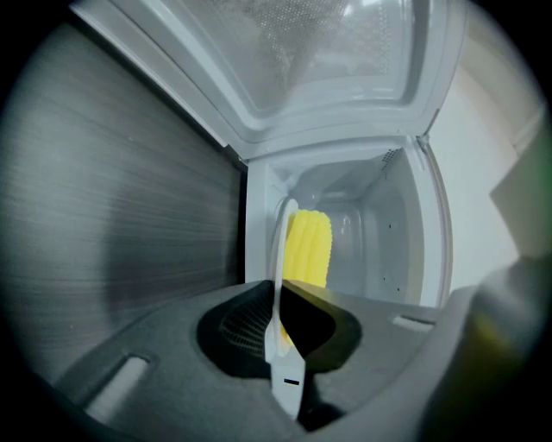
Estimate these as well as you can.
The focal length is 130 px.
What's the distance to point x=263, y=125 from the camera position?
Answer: Approximately 120 millimeters.
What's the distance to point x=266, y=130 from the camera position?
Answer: Approximately 126 millimeters.
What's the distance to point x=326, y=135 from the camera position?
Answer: Approximately 122 millimeters.
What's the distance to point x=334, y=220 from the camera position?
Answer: Approximately 366 millimeters.
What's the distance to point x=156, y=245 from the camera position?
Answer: Approximately 79 millimeters.
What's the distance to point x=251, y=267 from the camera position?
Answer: Approximately 153 millimeters.
